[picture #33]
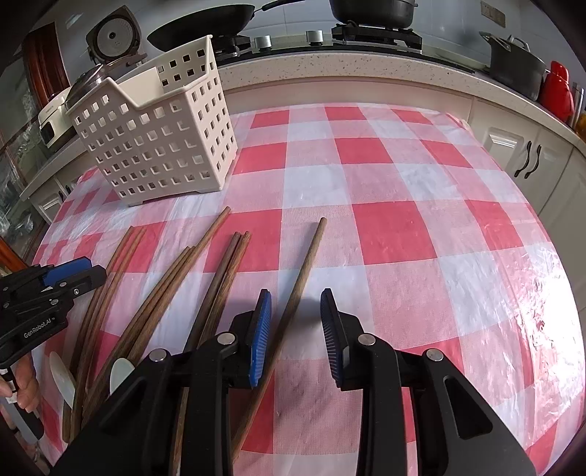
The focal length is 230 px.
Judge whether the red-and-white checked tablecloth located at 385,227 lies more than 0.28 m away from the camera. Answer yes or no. No.
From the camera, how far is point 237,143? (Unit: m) 0.268 m.
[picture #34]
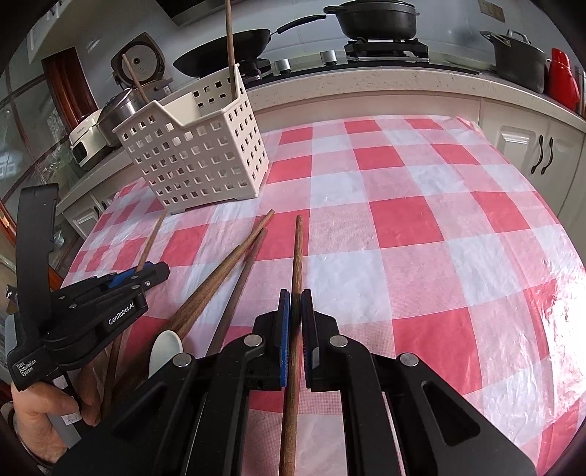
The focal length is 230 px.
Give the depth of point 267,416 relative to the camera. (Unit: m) 0.103 m.
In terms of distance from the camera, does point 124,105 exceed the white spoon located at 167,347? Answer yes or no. Yes.
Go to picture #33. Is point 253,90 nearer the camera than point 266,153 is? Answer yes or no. No.
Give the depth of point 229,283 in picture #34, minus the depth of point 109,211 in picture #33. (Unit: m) -0.052 m.
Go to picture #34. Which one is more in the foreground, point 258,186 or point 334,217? Point 334,217.
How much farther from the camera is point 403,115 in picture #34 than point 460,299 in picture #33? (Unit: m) 0.221 m.
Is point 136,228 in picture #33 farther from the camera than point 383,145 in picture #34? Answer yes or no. No.
